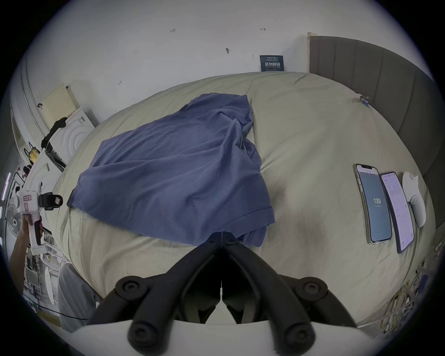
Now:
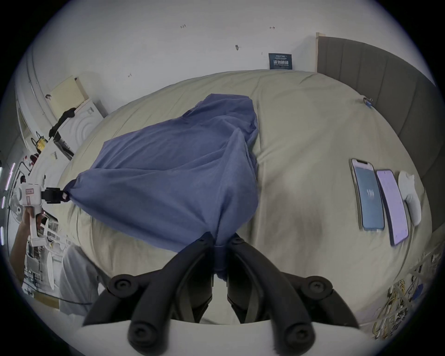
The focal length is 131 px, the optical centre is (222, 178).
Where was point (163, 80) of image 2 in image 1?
[153, 86]
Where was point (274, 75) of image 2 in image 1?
[267, 77]
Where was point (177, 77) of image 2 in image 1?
[167, 83]
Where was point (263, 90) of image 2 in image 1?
[256, 92]
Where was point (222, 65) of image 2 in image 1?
[212, 70]
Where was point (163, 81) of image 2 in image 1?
[153, 87]
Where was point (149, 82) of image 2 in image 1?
[139, 89]
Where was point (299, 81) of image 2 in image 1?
[292, 82]
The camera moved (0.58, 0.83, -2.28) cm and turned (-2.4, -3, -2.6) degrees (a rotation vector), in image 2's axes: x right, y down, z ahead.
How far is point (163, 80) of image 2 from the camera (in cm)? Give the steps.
Same point in image 1: (153, 86)
Lens distortion: too large to triangulate
Depth: about 80.4 cm
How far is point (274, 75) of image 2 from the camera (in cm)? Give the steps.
Same point in image 1: (267, 77)
Lens distortion: too large to triangulate
Depth: about 43.4 cm
